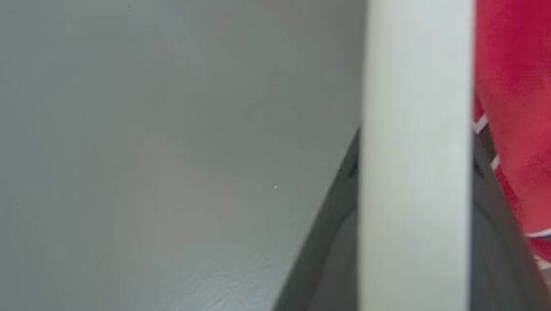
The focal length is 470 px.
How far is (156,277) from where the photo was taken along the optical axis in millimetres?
223

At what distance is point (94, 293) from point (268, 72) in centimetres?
11.5

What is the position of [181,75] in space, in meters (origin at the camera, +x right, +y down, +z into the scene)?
(-0.037, -0.033, 0.202)

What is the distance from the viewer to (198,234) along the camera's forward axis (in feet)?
0.717

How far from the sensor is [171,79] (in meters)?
0.203

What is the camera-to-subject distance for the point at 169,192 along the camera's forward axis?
0.702 ft

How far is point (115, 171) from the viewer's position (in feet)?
0.695

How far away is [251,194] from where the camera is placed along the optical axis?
215mm

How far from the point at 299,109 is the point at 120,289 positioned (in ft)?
0.341

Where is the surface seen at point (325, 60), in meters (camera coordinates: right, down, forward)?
(0.020, -0.040, 0.200)

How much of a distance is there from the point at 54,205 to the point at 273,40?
4.24 inches

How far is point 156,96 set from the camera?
0.671 feet

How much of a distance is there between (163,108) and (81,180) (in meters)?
0.043

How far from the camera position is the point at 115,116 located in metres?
0.206

